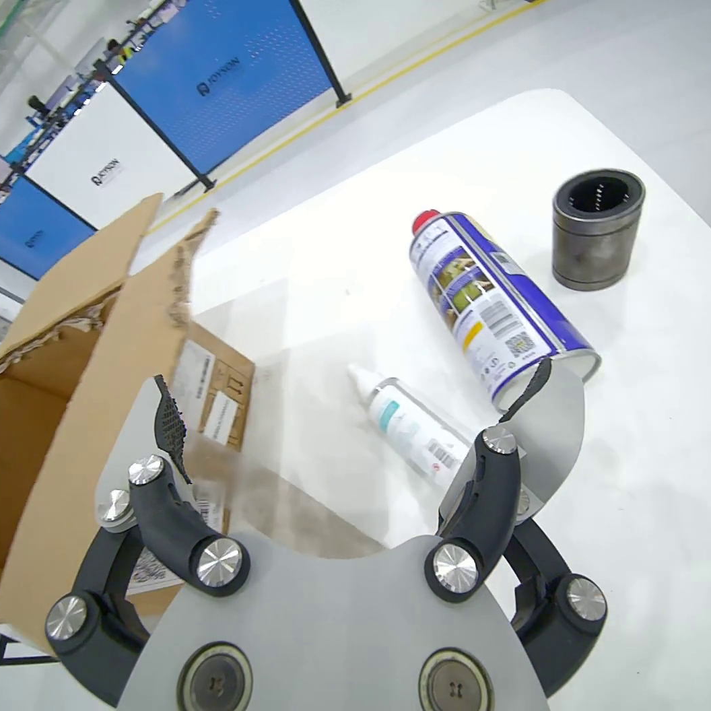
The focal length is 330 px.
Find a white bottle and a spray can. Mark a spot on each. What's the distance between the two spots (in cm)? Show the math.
White bottle: at (407, 419), depth: about 22.0 cm
Spray can: at (499, 301), depth: about 20.2 cm
Difference in the image plane: about 9.6 cm
Depth difference = 22.0 - 20.2 = 1.8 cm
Total distance = sqrt(difference in the image plane^2 + depth difference^2) = sqrt(9.6^2 + 1.8^2) = 9.8 cm
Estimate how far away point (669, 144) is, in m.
1.031
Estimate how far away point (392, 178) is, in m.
0.436
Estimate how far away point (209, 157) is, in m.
2.804
